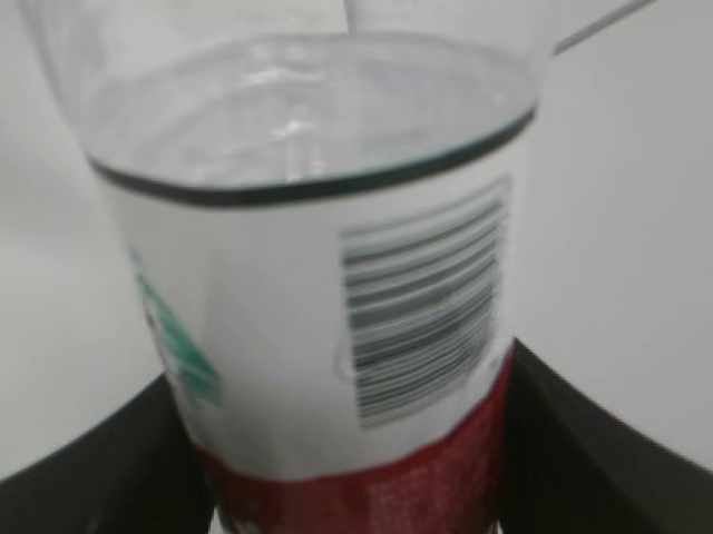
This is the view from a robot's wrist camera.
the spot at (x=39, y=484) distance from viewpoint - 7 cm
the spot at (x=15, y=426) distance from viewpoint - 16 cm
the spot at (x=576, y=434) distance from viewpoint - 8 cm
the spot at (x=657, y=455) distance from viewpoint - 7 cm
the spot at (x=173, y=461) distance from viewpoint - 8 cm
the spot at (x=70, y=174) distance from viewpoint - 21 cm
